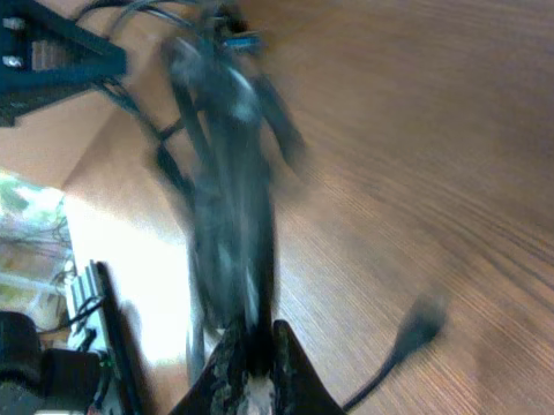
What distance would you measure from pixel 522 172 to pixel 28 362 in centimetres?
42.4

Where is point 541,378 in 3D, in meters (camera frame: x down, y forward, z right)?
(0.094, 0.209, 0.146)

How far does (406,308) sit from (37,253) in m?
2.71

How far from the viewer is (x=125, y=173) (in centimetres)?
64.9

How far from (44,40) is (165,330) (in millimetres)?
313

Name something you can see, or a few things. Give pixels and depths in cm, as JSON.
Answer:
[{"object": "loose plug", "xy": [418, 325], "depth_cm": 25.9}]

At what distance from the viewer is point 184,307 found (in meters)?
0.41

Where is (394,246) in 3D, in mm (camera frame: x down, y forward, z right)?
(30, 292, 90)

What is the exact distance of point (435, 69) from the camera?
33.3 centimetres

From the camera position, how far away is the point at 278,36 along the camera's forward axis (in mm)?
516

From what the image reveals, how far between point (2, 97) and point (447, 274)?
300mm

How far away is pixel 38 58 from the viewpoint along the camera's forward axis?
21.5 cm

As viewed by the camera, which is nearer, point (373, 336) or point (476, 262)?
point (476, 262)

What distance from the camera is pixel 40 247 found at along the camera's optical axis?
2405 mm

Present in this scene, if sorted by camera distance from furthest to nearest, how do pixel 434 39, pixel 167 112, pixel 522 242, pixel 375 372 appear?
pixel 167 112 → pixel 434 39 → pixel 375 372 → pixel 522 242

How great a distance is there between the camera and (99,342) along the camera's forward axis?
0.44m

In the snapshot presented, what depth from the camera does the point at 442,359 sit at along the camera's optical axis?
9.53 inches

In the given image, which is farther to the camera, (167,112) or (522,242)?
(167,112)
